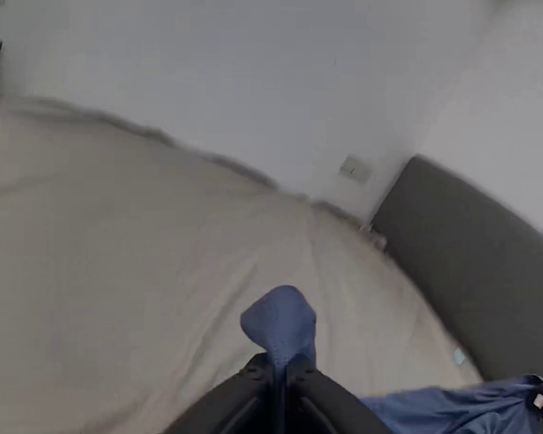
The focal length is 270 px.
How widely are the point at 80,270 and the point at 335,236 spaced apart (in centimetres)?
100.4

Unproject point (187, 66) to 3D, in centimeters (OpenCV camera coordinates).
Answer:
(-35.2, -64.1, 99.2)

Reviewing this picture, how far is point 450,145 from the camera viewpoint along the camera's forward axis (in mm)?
1111

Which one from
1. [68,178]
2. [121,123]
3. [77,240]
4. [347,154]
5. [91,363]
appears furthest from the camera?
[347,154]

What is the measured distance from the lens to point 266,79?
1081 mm

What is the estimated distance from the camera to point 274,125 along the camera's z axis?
1192mm

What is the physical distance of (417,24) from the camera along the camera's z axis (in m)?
1.02

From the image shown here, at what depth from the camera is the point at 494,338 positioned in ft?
1.97

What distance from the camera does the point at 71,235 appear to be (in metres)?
0.43

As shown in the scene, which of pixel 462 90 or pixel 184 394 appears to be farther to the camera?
pixel 462 90

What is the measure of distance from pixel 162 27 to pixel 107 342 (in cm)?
115.0

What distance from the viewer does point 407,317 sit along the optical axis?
807mm

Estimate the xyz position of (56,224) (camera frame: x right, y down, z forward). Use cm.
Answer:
(-42.9, 0.4, 42.5)

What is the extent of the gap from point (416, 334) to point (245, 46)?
1275mm

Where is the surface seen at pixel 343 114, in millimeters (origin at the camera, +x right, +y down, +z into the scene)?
(341, -501, 1215)

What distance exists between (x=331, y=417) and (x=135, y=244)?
538mm

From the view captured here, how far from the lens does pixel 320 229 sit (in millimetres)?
1150

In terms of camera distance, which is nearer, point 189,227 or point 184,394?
point 184,394

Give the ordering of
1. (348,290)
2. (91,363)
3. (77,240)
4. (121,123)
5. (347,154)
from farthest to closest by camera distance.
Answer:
(347,154)
(121,123)
(348,290)
(77,240)
(91,363)

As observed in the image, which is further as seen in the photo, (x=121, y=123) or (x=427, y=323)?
(x=121, y=123)

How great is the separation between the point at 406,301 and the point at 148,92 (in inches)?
53.59

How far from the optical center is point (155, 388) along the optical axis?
0.28 m

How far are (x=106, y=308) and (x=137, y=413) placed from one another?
17.2 centimetres
